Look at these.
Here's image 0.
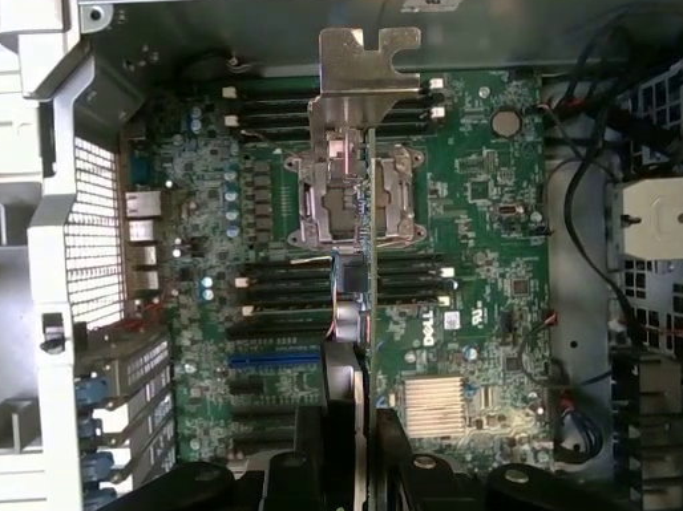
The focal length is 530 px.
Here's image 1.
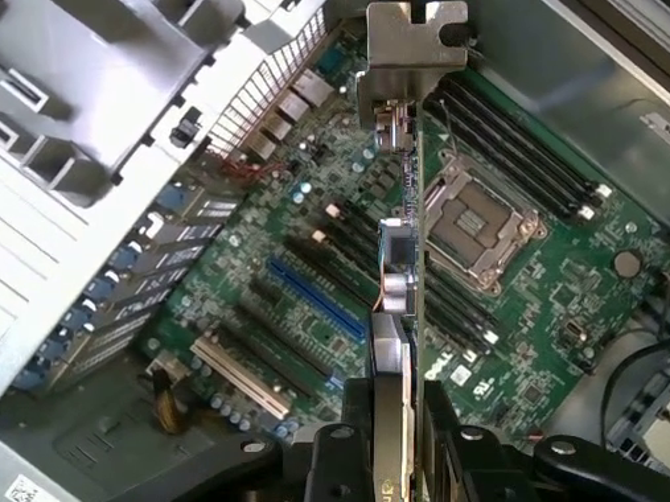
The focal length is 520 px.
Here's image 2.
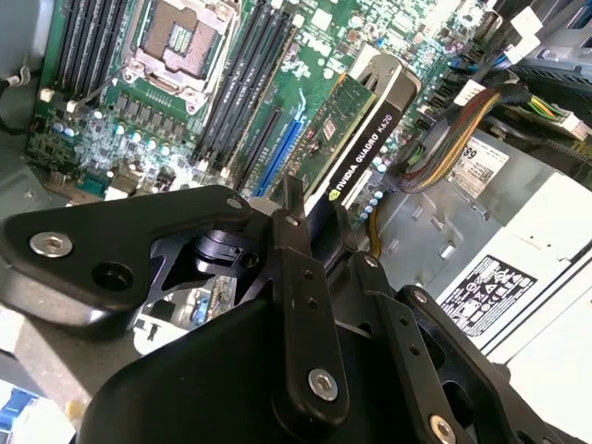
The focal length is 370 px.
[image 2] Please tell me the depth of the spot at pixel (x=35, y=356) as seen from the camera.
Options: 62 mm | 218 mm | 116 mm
62 mm
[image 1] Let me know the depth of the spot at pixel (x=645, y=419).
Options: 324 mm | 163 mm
324 mm
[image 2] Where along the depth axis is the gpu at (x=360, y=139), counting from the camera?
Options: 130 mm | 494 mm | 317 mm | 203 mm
130 mm
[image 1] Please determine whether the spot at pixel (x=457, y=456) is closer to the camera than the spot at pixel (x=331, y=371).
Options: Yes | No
Yes
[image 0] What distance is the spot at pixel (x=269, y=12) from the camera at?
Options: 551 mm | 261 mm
261 mm
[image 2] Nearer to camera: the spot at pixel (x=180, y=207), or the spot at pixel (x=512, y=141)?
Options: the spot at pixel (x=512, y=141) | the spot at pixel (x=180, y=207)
the spot at pixel (x=180, y=207)
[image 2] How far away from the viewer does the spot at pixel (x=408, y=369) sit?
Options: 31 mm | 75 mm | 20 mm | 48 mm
75 mm
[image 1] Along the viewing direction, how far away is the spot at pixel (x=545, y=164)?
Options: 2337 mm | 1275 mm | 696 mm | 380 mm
380 mm
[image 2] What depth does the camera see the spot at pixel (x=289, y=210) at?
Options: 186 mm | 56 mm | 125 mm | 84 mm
125 mm
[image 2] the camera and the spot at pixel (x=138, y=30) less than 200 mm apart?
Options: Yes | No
No
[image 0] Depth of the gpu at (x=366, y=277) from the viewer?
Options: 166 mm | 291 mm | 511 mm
166 mm
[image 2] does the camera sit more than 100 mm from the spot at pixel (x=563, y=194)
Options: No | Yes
Yes
